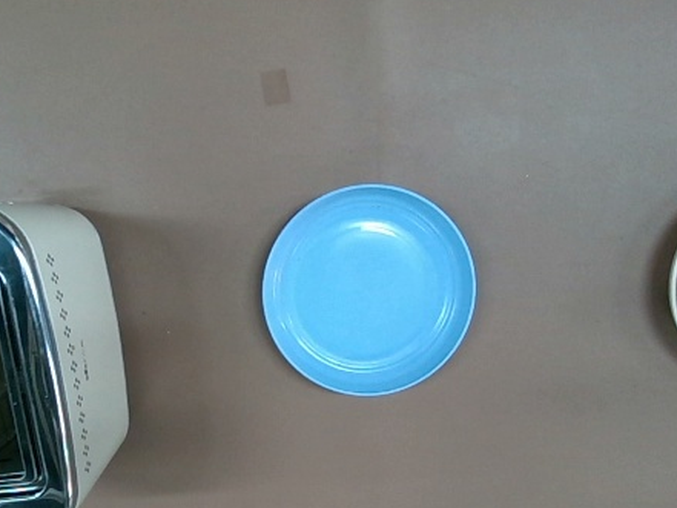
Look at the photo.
Operator: At a 400 millimeters opening, is the blue plate at (369, 289) narrow enough for the gripper fingers? (yes/no)
Robot: Yes.
Operator: Which side of the image would the blue plate at (369, 289) move toward on its way to the toaster, the left or the right?
Robot: Left.
